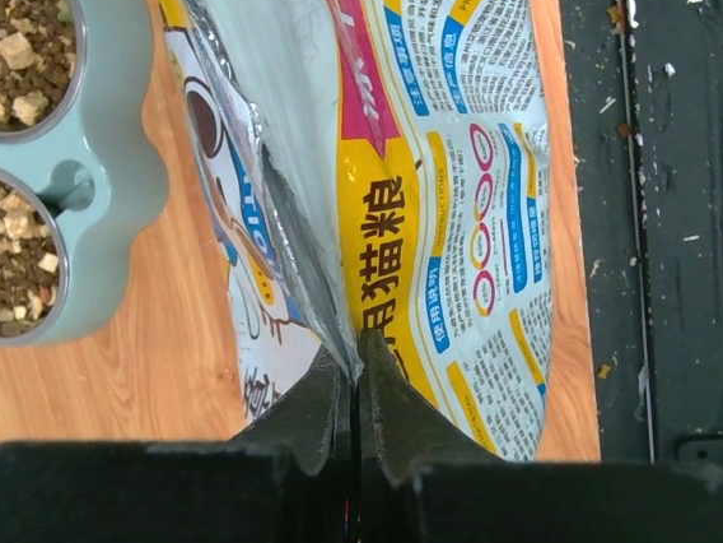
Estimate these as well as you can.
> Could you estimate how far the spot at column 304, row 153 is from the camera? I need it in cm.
About 12.4 cm.
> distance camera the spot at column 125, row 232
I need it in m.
About 0.410 m.
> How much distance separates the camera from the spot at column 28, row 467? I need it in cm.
About 3.3 cm.
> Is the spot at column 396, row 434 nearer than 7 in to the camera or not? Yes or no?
Yes.
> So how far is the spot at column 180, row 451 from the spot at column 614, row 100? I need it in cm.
About 38.6 cm.
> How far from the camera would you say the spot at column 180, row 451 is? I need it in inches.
About 1.4 in.
